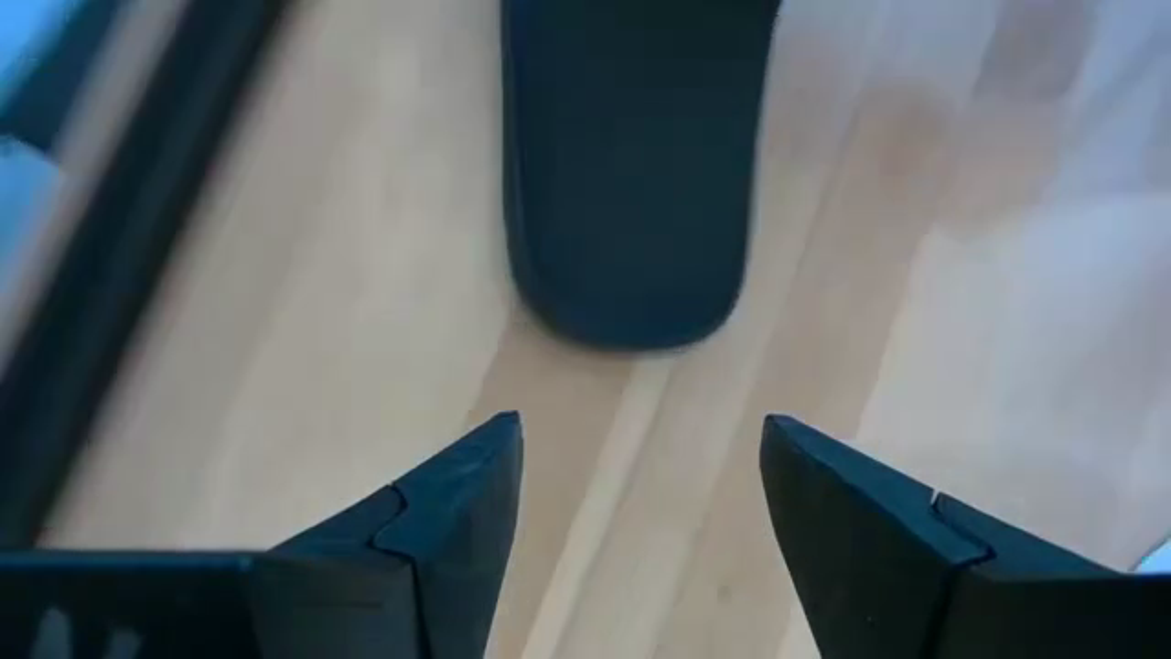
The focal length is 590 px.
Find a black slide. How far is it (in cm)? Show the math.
Location: (632, 72)
Edge pixels: (505, 174), (751, 174)
Apparent size = 751 - 505 = 246 px
Actual size: about 9.2 cm
Depth = focal length * actual size / apparent size = 590 * 9.2 / 246 = 22.1 cm
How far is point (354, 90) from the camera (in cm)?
19.2
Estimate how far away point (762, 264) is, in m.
0.23
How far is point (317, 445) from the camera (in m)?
0.19
